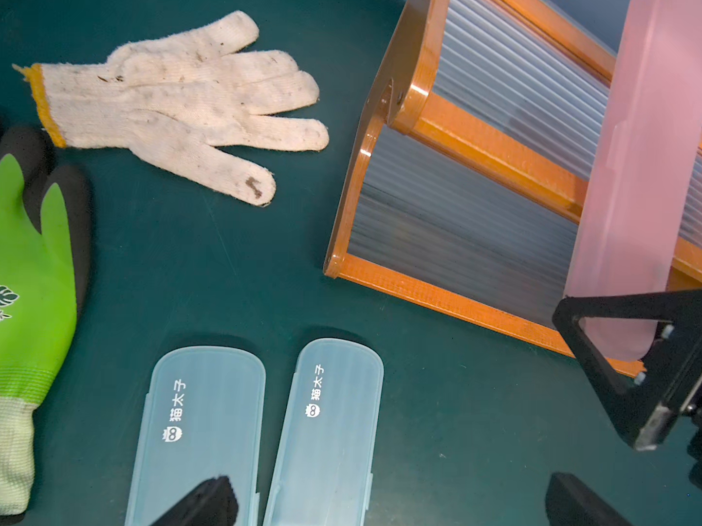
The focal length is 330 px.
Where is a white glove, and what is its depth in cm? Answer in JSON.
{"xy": [177, 96], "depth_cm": 26.7}
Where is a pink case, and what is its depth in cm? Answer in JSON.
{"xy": [671, 39], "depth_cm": 18.7}
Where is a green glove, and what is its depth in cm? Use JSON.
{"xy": [9, 219], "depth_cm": 20.6}
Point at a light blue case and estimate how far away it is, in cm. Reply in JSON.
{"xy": [203, 404], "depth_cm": 23.1}
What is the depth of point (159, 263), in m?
0.25
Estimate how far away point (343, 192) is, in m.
0.30
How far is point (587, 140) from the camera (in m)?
0.23
